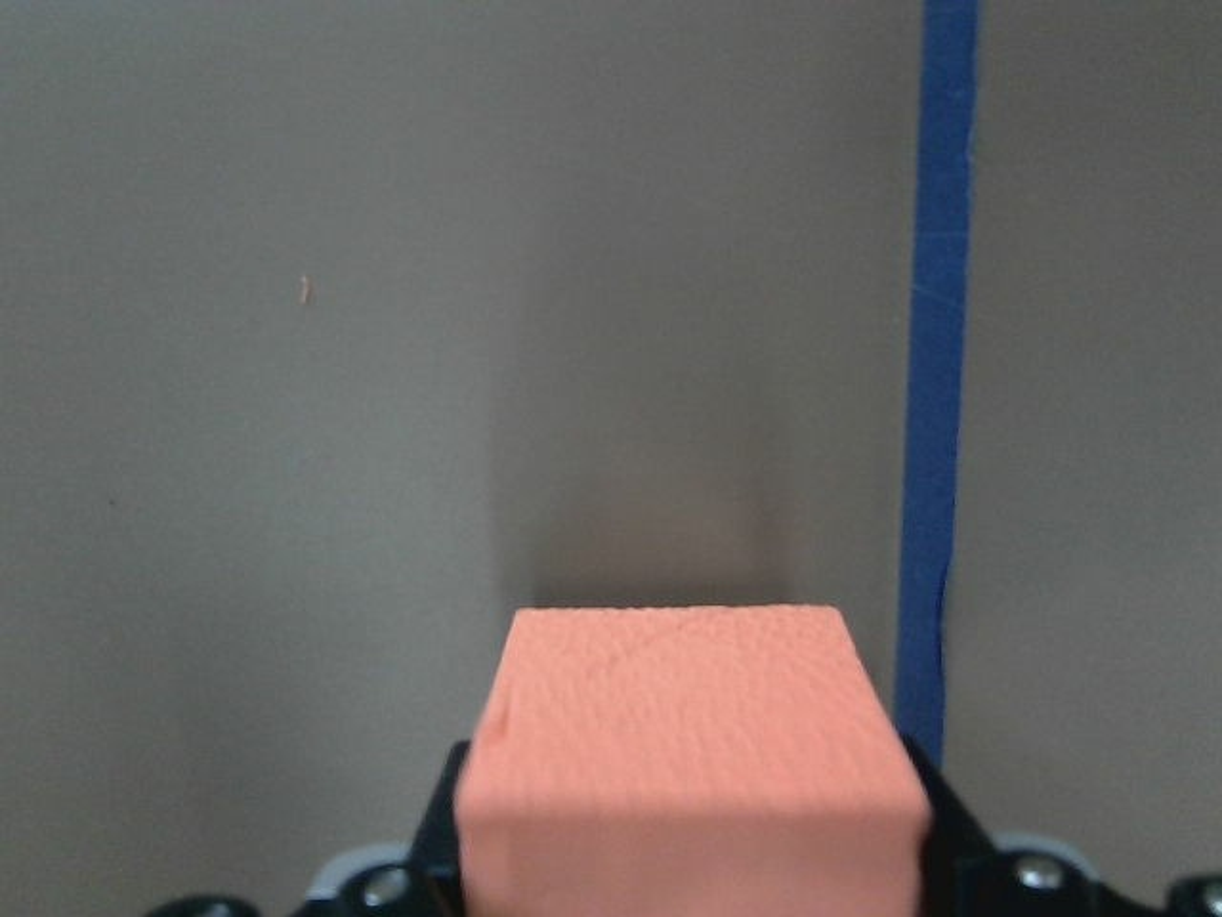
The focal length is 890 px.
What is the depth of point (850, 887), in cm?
11.7
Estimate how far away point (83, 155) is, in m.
0.160
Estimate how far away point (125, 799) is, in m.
0.177
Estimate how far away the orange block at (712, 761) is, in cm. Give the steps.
True size ≈ 6.1 cm
Endpoints: (468, 761), (907, 761)
Size in pixels = 907 - 468 = 439 px
Depth = focal length × true size / size in pixels = 890 × 6.1 / 439 = 12.4 cm
